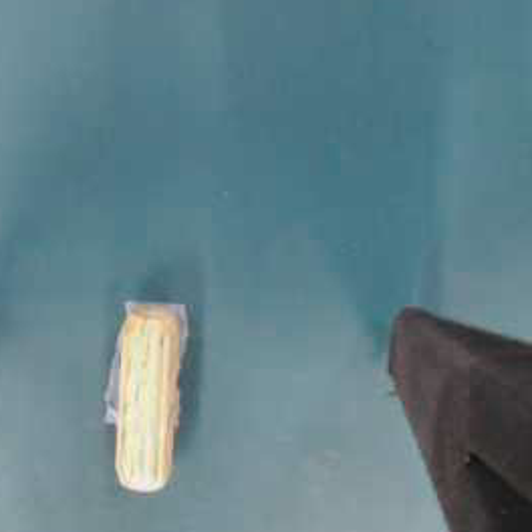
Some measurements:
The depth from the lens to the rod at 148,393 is 15 cm.
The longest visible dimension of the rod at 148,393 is 2 cm.
